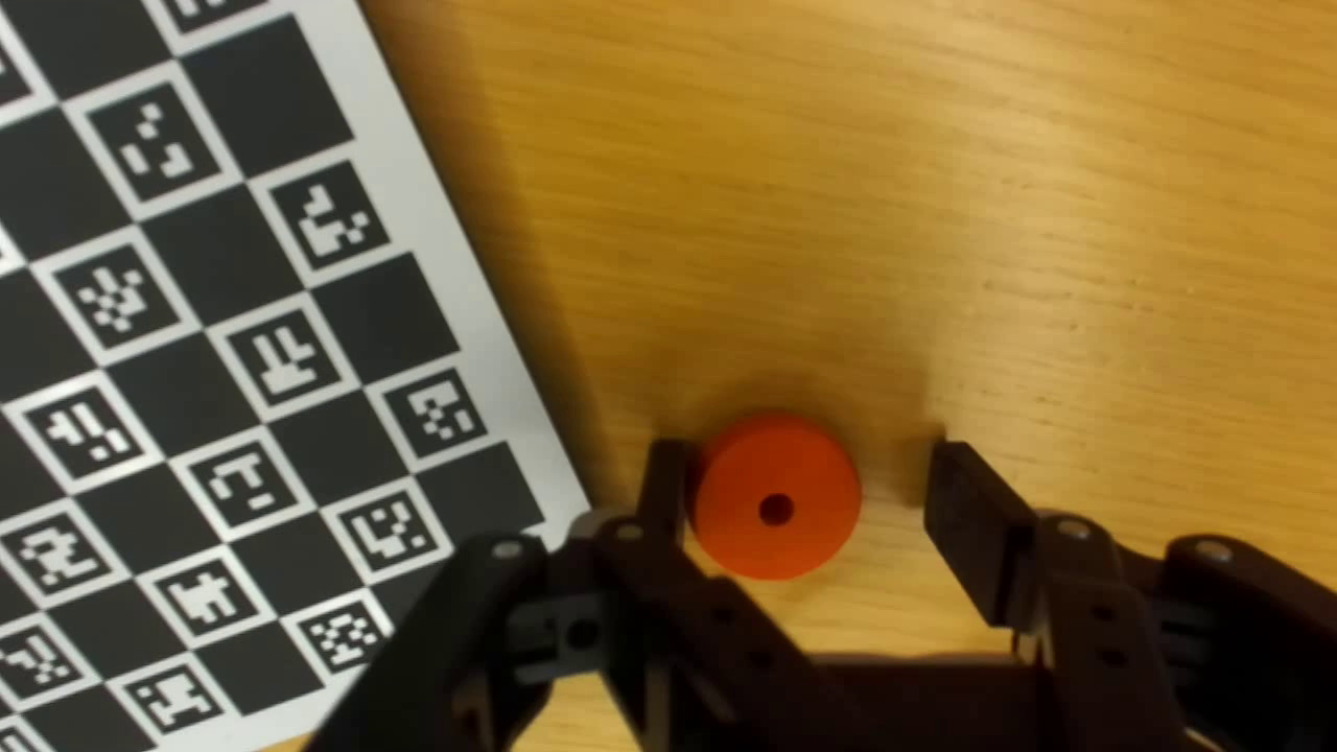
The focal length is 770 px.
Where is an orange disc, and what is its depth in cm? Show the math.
Position in the image: (777, 492)
Edges: (761, 578), (795, 416)
Size in the image = sqrt((795 - 761)**2 + (578 - 416)**2) = 166 px
True size ~ 3.7 cm
Distance from the camera = focal length * true size / size in the image = 770 * 3.7 / 166 = 17.2 cm
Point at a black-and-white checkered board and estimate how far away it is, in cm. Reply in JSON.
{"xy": [276, 426], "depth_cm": 14.6}
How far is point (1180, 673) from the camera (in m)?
0.116
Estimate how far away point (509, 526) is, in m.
0.159
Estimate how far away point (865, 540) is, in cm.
17.7
